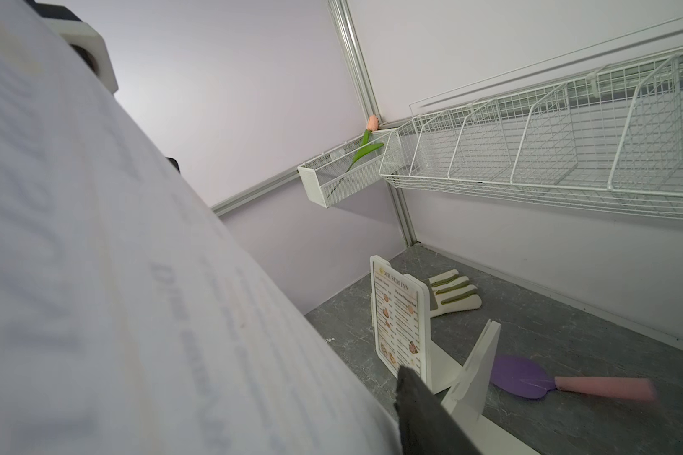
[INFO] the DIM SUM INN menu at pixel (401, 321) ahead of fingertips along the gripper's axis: 314 mm
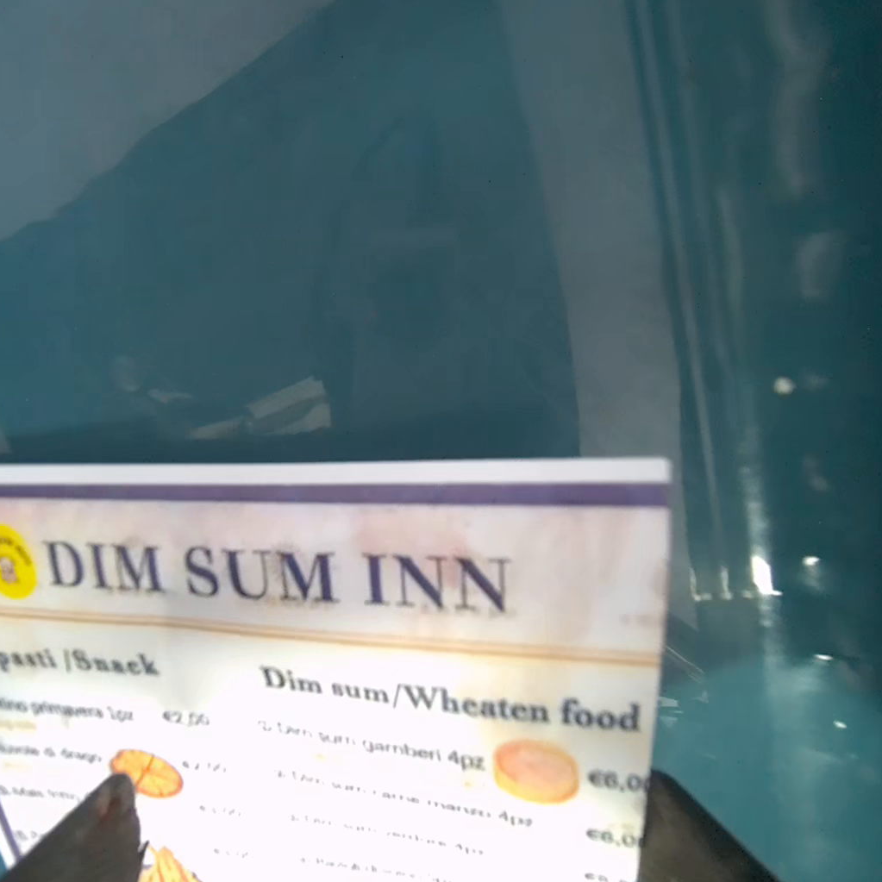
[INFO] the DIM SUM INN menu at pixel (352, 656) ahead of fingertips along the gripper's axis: 18 mm
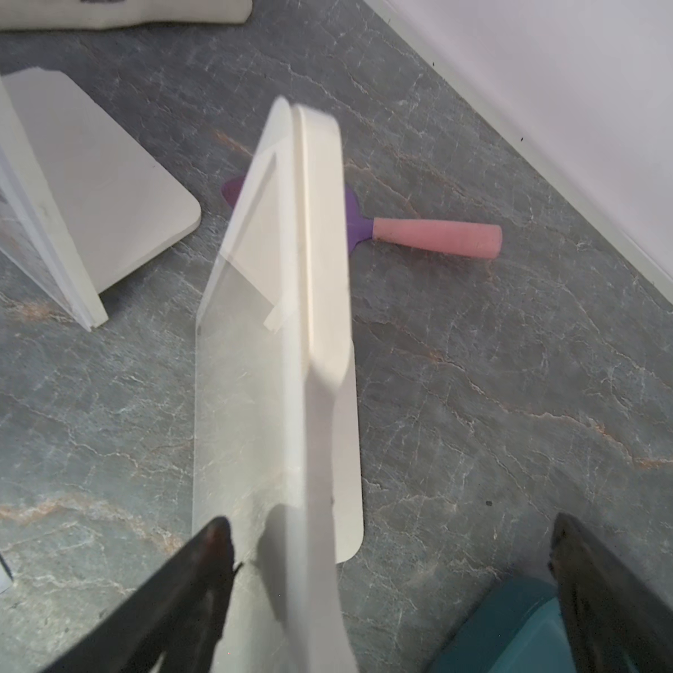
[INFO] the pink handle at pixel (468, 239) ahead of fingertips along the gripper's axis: 229 mm
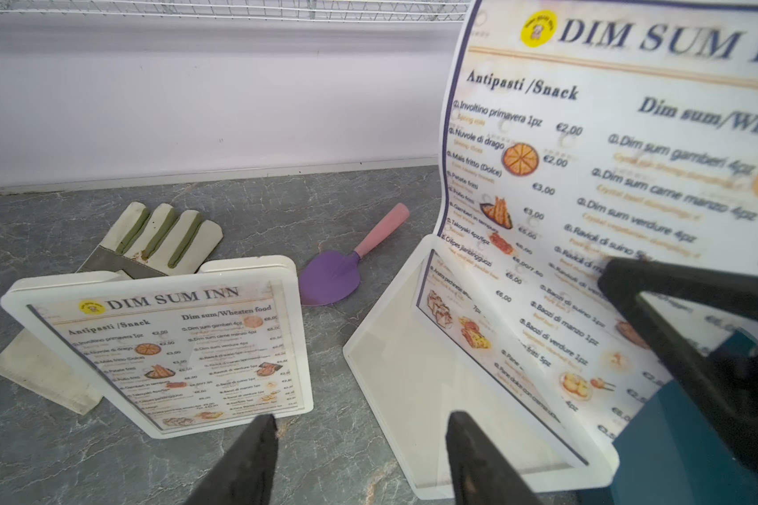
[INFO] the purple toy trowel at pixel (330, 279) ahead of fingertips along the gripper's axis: 307 mm
